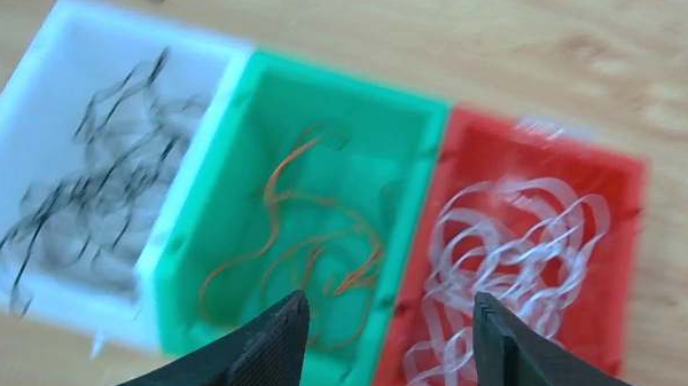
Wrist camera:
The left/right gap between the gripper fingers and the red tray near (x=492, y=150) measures two inches right.
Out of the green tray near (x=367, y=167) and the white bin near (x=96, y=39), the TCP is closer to the green tray.
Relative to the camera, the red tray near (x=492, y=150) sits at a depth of twelve inches.
